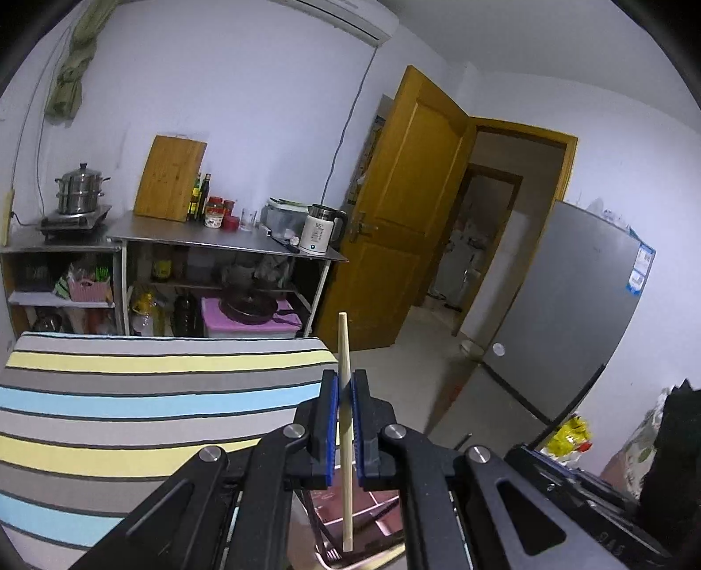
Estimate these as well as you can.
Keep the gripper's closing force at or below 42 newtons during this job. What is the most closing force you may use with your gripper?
42 newtons
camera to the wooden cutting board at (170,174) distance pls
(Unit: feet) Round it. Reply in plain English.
The wooden cutting board at (170,174) sits 4 feet from the camera.
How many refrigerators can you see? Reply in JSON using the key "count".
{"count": 1}
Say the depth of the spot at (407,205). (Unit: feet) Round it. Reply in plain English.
The picture puts the spot at (407,205) at a depth of 5 feet.
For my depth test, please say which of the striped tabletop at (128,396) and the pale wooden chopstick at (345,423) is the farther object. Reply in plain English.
Of the striped tabletop at (128,396) and the pale wooden chopstick at (345,423), the one farther from the camera is the striped tabletop.
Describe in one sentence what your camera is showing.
A gripper holds a thin pale stick upright beside a table with a striped cover, in a room with a kitchen counter, an open wooden door and a grey refrigerator.
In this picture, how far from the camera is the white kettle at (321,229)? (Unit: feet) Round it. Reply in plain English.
The range from the camera to the white kettle at (321,229) is 4 feet.
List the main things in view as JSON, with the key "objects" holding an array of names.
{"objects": ["striped tablecloth", "wooden door", "refrigerator", "electric kettle", "cutting board", "steamer pot", "frying pan", "bottles", "air conditioner", "gripper", "thin wooden stick"]}
